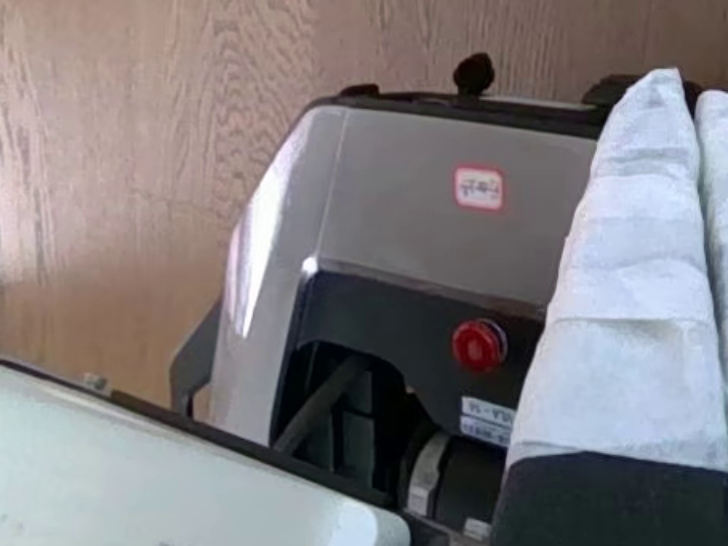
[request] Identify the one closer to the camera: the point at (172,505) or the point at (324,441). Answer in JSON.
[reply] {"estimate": "point at (172,505)"}
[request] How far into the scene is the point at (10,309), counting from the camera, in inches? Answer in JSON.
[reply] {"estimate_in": 55.2}
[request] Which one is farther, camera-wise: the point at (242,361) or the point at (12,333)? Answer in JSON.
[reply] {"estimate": "point at (12,333)"}
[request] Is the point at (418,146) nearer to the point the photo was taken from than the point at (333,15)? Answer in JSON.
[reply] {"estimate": true}
